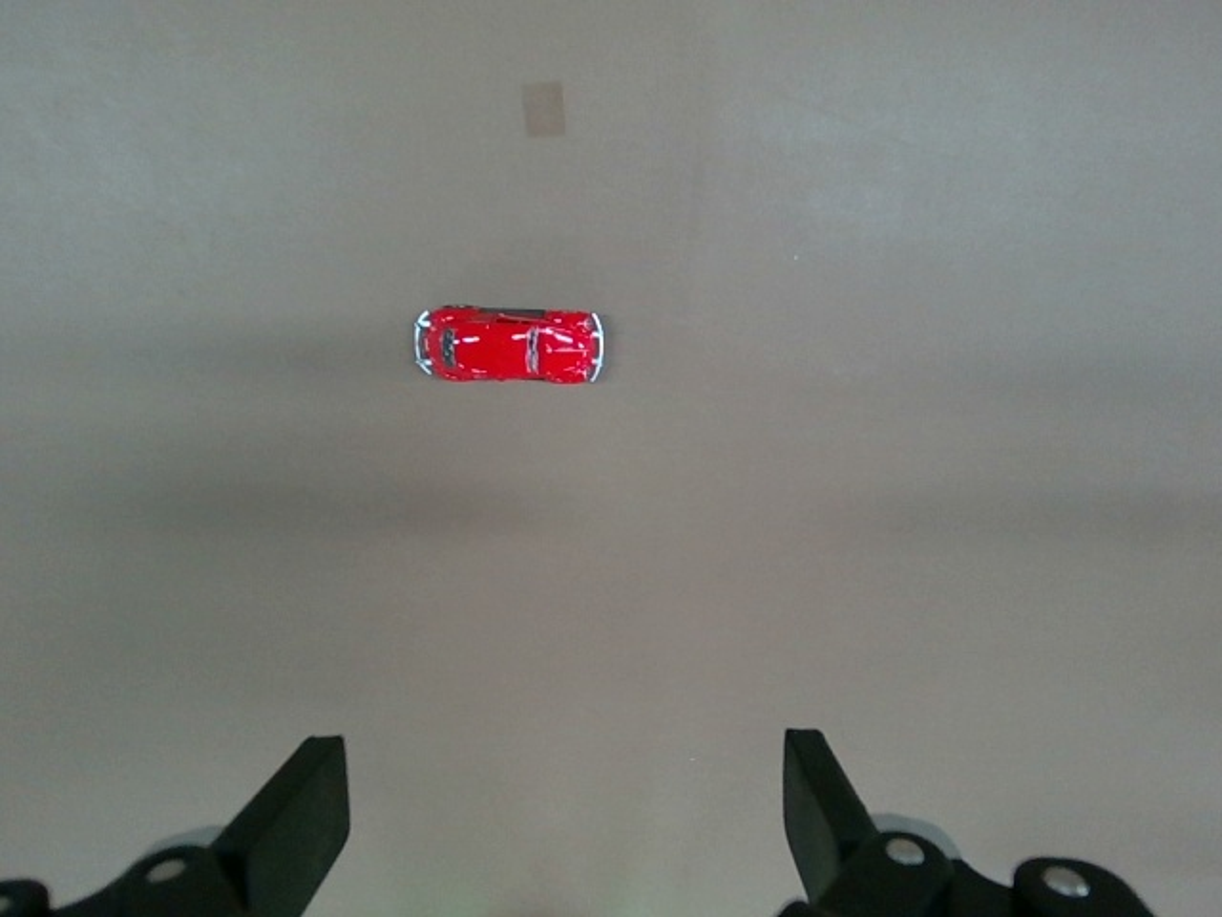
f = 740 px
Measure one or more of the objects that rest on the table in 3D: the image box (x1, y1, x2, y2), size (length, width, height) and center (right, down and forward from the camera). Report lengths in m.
- red toy car: [414, 306, 603, 384]; [0.114, 0.043, 0.033]; [-0.064, -0.071, 0.463] m

